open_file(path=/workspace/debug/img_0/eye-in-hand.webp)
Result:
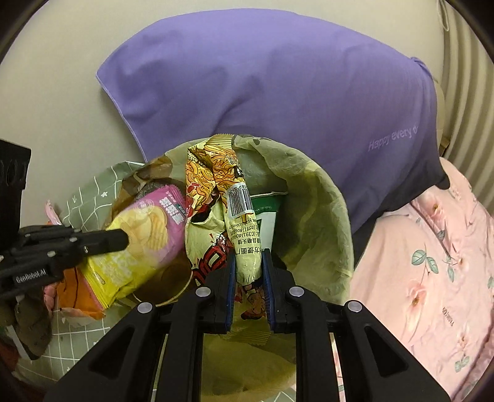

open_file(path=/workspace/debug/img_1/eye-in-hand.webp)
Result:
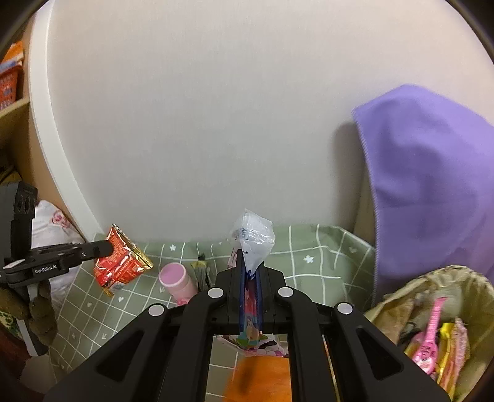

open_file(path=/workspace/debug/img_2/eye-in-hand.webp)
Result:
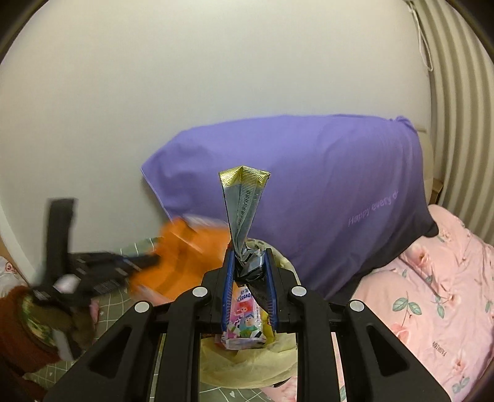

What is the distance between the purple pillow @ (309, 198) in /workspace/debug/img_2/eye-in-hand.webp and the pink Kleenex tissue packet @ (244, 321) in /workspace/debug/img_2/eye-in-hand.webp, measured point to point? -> It comes to 271 millimetres.
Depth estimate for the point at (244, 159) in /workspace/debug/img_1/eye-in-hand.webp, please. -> 267 millimetres.
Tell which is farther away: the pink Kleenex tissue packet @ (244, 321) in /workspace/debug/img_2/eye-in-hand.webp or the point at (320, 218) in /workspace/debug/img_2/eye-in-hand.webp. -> The point at (320, 218) in /workspace/debug/img_2/eye-in-hand.webp, by depth.
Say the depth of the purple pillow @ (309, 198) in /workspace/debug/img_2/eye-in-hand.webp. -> Somewhere near 383 millimetres.
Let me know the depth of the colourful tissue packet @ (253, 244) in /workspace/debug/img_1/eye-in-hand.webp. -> 97 millimetres, roughly.
